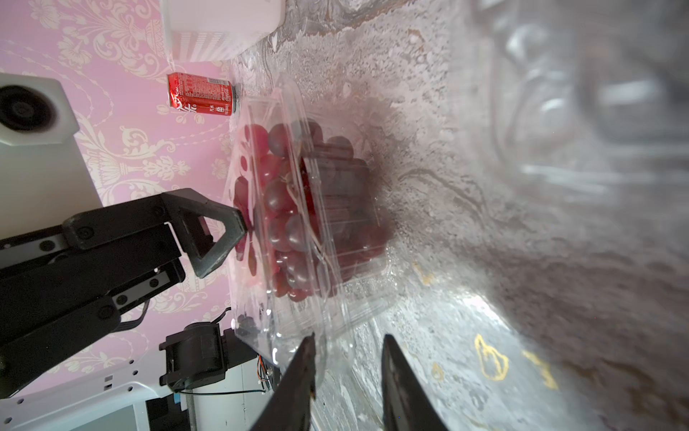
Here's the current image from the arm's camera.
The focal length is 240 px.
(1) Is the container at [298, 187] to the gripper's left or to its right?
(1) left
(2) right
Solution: (1)
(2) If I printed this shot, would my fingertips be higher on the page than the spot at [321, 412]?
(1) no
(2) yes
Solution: (2)
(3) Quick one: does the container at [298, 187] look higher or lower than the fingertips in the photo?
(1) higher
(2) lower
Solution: (1)
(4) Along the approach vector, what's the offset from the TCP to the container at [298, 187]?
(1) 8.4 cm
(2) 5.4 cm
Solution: (2)
